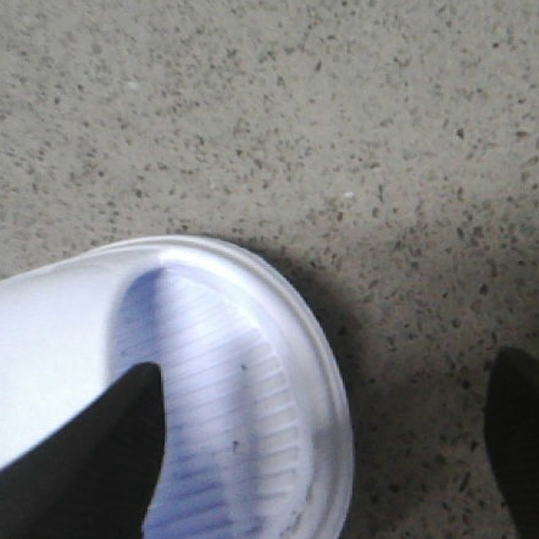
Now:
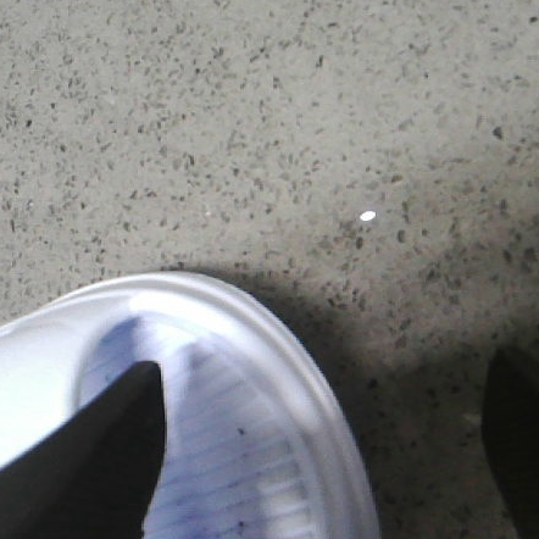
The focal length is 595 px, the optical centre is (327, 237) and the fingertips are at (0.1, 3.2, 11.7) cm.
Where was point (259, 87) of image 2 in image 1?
[264, 83]
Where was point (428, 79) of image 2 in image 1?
[407, 87]
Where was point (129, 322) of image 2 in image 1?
[154, 273]
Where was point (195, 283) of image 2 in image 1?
[208, 243]
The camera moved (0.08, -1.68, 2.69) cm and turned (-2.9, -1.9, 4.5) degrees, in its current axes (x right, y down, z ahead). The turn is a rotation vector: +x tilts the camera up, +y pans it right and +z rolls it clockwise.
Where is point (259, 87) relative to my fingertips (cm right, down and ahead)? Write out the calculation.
Same point in image 1: (264, 83)
Lens distortion: small
With the camera's turn undone = (264, 83) rotated by (2.9, 1.9, -4.5) degrees = (270, 56)
Shift in y = 56 - 87 = -31 px
Pixels from centre = 56 - 237 = -181 px
Depth = (focal length * move down - pixels from centre * move ahead) / shift = (595 * (-1.68) - (-181) * 2.69) / (-31) = (-999.6 - (-486.89)) / (-31) = -512.71 / (-31) = 16.5 cm
Right of the camera = (x - centre x) * depth / focal length = (259 - 327) * 16.5 / 595 = -1.9 cm
Down from the camera = (y - centre y) * depth / focal length = (87 - 237) * 16.5 / 595 = -4.2 cm
Offset = (right, down, depth) - fingertips = (-1.9, -4.2, 16.5) - (0.1, 3.2, 11.7) = (-2.0, -7.4, 4.8) cm
If I closed now, would that point be between the fingertips? no
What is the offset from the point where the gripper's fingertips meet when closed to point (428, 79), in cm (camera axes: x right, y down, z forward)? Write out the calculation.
Same point in image 1: (407, 87)
Lens distortion: small
With the camera's turn undone = (407, 87) rotated by (2.9, 1.9, -4.5) degrees = (415, 47)
Shift in y = 47 - 79 = -32 px
Pixels from centre = 47 - 237 = -190 px
Depth = (focal length * move down - pixels from centre * move ahead) / shift = (595 * (-1.68) - (-190) * 2.69) / (-32) = (-999.6 - (-511.1)) / (-32) = -488.5 / (-32) = 15.3 cm
Right of the camera = (x - centre x) * depth / focal length = (428 - 327) * 15.3 / 595 = 2.6 cm
Down from the camera = (y - centre y) * depth / focal length = (79 - 237) * 15.3 / 595 = -4.1 cm
Offset = (right, down, depth) - fingertips = (2.6, -4.1, 15.3) - (0.1, 3.2, 11.7) = (2.5, -7.3, 3.6) cm
If I closed now, would that point be between the fingertips? no
